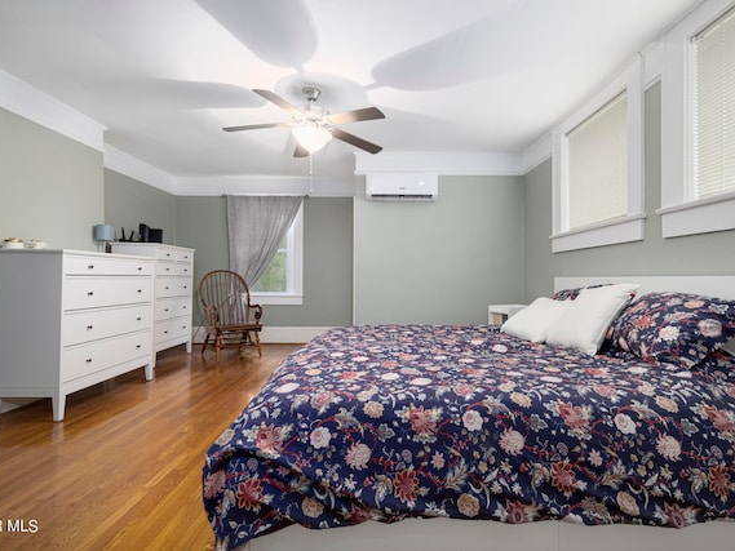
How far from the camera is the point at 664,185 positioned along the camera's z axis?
2.13 m

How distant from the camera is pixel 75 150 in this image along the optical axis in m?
3.56

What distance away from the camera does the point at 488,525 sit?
120cm

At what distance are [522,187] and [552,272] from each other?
1.24m

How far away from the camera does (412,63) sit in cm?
254

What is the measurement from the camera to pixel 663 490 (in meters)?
1.15

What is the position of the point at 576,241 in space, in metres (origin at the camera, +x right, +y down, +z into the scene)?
(1.74, -0.28, 3.14)

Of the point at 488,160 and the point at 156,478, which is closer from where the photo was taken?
the point at 156,478

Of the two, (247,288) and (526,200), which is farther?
(247,288)

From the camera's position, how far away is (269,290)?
5.85 m

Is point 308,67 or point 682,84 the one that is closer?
point 682,84

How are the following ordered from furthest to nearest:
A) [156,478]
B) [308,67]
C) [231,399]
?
1. [231,399]
2. [308,67]
3. [156,478]

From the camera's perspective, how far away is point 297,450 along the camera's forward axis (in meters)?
1.18

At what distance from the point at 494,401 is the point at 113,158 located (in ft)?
16.1

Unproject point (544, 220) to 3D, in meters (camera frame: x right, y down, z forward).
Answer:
(1.81, -0.57, 3.87)

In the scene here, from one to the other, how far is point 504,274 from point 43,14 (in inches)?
168

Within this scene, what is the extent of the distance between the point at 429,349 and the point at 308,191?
13.7 ft

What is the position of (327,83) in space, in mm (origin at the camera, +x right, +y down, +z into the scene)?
(-283, -1385, 2800)

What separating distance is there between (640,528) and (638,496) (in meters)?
0.13

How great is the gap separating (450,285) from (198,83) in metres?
3.09

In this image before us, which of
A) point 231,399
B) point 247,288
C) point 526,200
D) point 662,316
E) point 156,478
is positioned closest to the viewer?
point 662,316

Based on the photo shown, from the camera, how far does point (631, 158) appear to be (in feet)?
7.92

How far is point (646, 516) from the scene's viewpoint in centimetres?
114
